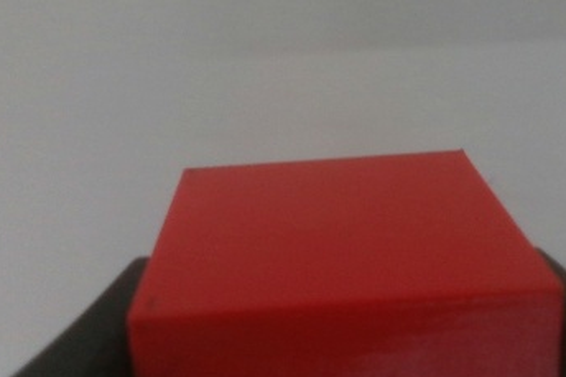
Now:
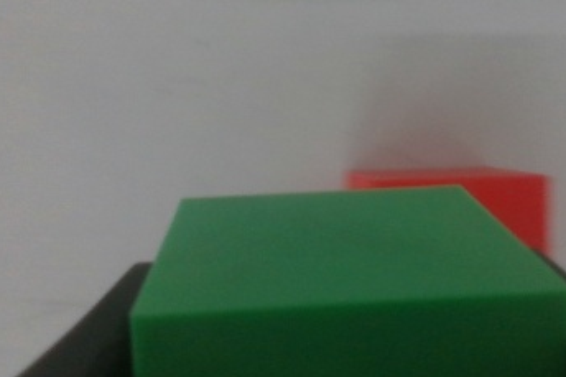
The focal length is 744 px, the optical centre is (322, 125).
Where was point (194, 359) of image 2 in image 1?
moved
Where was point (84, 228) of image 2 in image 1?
[551, 98]
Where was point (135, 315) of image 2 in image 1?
on the gripper
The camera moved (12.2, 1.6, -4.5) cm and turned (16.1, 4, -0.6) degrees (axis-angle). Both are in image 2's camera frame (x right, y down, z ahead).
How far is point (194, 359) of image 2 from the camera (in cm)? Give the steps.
In image 1: it moved, so can't triangulate
Depth by eye ≈ 9.1 cm
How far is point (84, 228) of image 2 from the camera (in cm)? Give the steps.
In image 1: (551, 98)
Lens distortion: small
Corrected for the turn = (551, 98) rotated by (-16.1, -4, 0.6) degrees = (500, 312)
Parallax in x = 500 − 84 = 416 px
Pixels from centre = 500 − 322 = 178 px
Depth = (focal length × move right − pixels from centre × move ahead) ÷ parallax = (744 × 12.2 − 178 × (-4.5)) ÷ 416 = (9076.8 − (-801)) ÷ 416 = 9877.8 ÷ 416 = 23.7 cm
